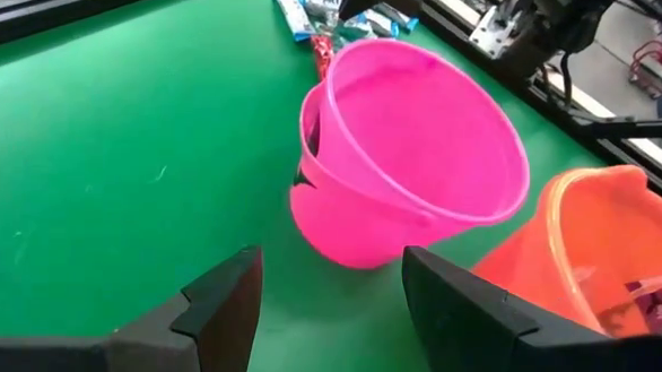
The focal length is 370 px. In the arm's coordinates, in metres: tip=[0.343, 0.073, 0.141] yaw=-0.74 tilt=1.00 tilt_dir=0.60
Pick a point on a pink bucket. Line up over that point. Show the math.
Pink bucket: pixel (415, 153)
Where the gripper would land: (239, 364)
Error right in the image ≈ 0.127 m
Error up in the image ≈ 0.170 m
Image right, in the arm's axes = (cos(yaw), sin(yaw)) = (cos(-0.74), sin(-0.74)) = (0.738, -0.674)
Image up, in the arm's axes = (-sin(yaw), cos(yaw)) = (0.674, 0.738)
Move = error right × image right + error up × image up = 0.127 × (0.738, -0.674) + 0.170 × (0.674, 0.738) = (0.208, 0.040) m
Target = tip + move = (0.343, 0.073) + (0.208, 0.040) = (0.551, 0.113) m
Distance to move = √(0.208² + 0.040²) = 0.212 m
Lined up already (within 0.02 m)? 0.212 ≥ 0.02, so no
